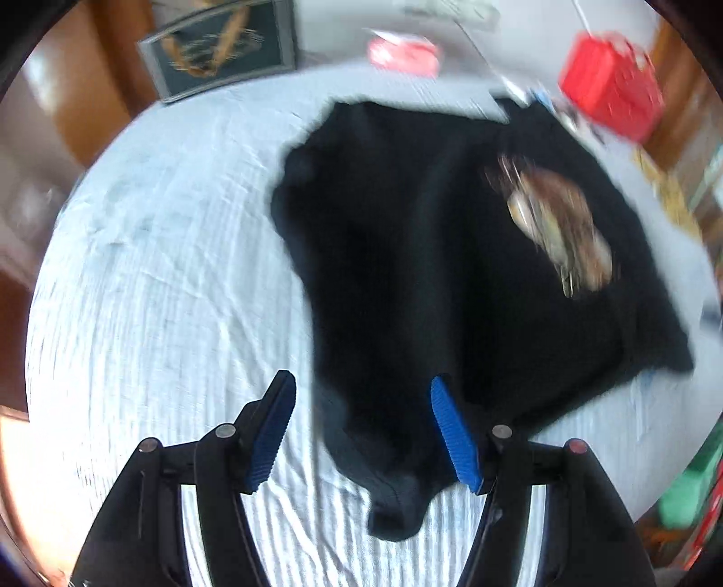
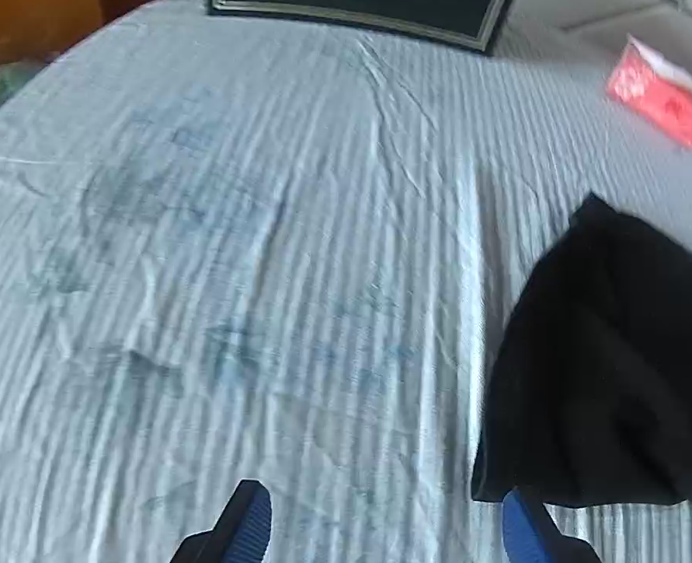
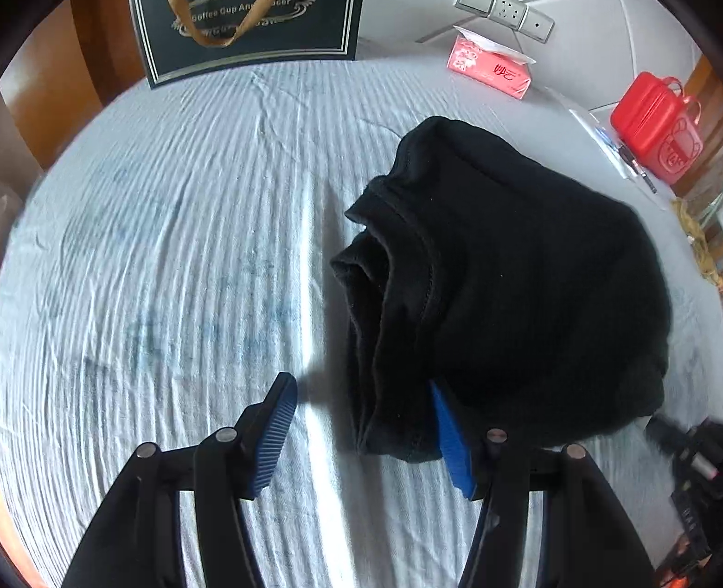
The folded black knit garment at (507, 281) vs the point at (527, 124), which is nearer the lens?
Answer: folded black knit garment at (507, 281)
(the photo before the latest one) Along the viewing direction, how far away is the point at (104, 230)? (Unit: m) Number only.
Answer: 0.257
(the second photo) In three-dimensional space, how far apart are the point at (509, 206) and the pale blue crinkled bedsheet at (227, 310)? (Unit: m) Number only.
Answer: 0.193
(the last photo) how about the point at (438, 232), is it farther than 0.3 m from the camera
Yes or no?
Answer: no
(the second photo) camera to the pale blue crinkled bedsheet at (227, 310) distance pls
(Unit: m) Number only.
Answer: 0.236
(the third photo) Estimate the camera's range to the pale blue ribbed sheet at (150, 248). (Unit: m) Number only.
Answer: 0.143
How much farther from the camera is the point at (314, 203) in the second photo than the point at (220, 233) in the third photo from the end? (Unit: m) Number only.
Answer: 0.081
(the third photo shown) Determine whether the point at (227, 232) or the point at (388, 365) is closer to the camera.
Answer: point at (388, 365)
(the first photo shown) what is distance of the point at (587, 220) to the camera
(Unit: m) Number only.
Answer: 0.220
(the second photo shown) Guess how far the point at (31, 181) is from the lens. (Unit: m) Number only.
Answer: 0.277
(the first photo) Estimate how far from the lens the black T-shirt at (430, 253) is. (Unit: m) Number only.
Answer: 0.186
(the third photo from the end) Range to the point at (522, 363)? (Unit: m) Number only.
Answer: 0.166
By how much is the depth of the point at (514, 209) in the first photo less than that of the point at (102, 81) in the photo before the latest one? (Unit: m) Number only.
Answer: 0.130
